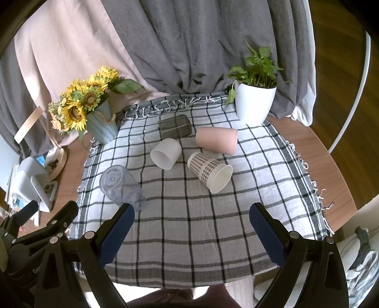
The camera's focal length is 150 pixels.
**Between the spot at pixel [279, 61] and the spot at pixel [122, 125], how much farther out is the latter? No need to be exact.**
212 mm

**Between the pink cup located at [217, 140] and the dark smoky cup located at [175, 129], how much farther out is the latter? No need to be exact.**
58 mm

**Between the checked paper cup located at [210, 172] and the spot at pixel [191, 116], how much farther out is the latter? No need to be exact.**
225 mm

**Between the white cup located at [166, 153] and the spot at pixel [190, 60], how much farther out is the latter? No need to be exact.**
95 mm

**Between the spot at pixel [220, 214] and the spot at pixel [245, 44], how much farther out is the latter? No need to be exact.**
54 mm

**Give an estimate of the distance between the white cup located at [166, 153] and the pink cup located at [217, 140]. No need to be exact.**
132 mm

